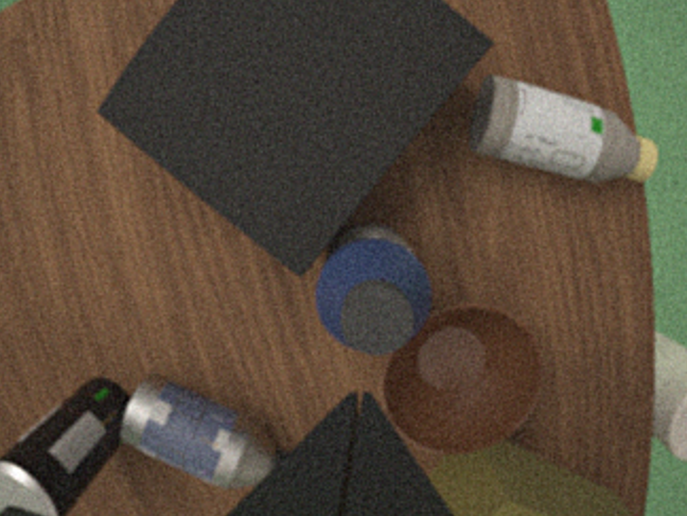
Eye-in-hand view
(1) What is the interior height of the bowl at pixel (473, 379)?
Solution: 4.1cm.
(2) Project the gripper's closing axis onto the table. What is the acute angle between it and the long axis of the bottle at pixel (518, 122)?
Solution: 12°.
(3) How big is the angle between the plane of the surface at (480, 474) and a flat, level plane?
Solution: 90°.
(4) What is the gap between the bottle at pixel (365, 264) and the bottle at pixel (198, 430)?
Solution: 10.2cm.
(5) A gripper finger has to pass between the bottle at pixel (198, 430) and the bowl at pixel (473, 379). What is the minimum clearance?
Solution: 7.7cm.
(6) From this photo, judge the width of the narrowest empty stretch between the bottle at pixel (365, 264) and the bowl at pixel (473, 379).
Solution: 0.7cm.
